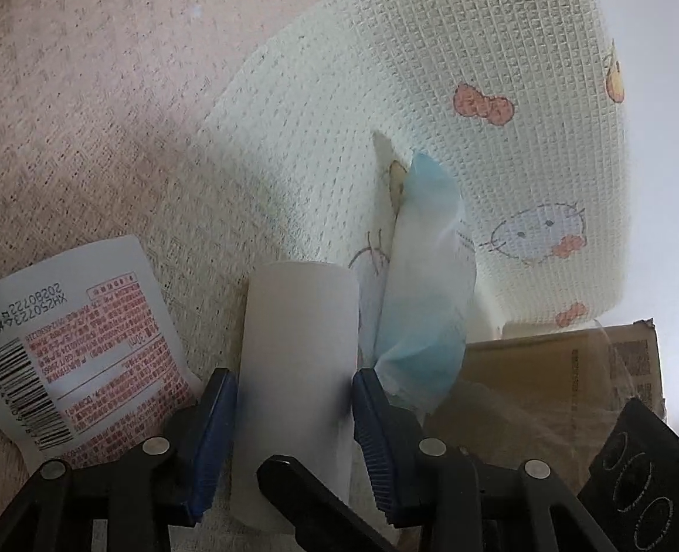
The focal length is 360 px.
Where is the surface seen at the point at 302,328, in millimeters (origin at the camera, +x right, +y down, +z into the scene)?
(-13, 18, 123)

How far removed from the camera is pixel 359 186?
24.2cm

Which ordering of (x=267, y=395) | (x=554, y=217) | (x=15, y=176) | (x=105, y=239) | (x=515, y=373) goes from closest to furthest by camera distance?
(x=15, y=176)
(x=105, y=239)
(x=267, y=395)
(x=515, y=373)
(x=554, y=217)

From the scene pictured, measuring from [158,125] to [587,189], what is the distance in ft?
1.372

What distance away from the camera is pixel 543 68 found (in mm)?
245

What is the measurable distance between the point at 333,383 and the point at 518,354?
0.218 metres

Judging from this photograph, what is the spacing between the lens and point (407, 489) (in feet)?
0.227

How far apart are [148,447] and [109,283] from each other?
0.048 meters

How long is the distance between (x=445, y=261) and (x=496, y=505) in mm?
191

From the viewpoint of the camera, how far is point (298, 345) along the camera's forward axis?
0.121 metres

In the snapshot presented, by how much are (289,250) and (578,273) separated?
45.9cm

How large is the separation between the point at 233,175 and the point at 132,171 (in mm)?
47

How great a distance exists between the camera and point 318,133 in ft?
0.669

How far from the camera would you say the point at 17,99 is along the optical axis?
0.200ft

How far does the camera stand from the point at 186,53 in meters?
0.116

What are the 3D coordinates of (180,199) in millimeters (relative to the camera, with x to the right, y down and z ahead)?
(-56, -28, 118)

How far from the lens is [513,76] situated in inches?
10.30

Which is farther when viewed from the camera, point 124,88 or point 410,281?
point 410,281

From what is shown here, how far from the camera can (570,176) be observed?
0.329 metres

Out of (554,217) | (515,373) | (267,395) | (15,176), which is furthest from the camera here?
(554,217)

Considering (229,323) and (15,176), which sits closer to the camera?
(15,176)

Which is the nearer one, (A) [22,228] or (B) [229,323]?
(A) [22,228]

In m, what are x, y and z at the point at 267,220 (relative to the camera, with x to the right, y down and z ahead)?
(-0.032, -0.025, 0.159)
